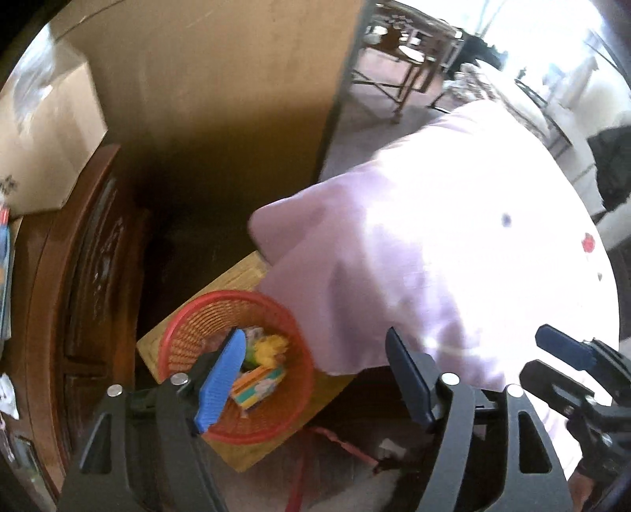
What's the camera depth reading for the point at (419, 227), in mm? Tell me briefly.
Around 182mm.
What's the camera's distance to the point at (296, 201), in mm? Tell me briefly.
About 246mm from the camera.
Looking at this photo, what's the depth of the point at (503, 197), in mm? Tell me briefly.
Roughly 228mm from the viewpoint.
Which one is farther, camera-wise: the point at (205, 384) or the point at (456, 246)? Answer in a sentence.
The point at (456, 246) sits farther back.
